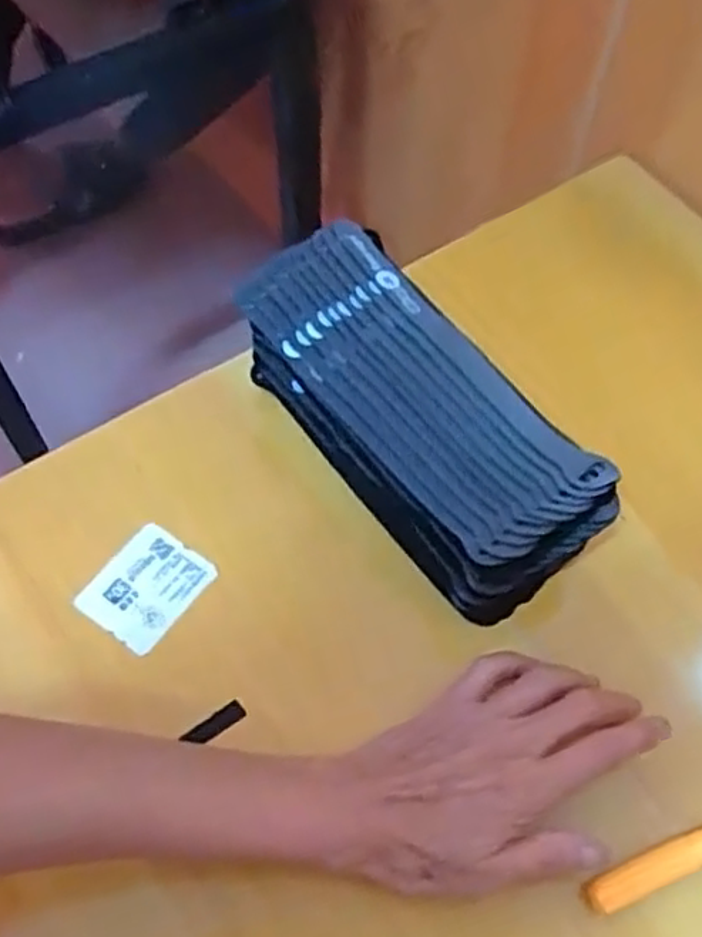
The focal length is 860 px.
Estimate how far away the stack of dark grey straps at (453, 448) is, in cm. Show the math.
Endpoints: (266, 263), (567, 566)
Actual size ≈ 22.0 cm
Size in pixels = √((567 − 266)² + (566 − 263)²) = 427 px
Depth = focal length × actual size / size in pixels = 860 × 22.0 / 427 = 44.3 cm
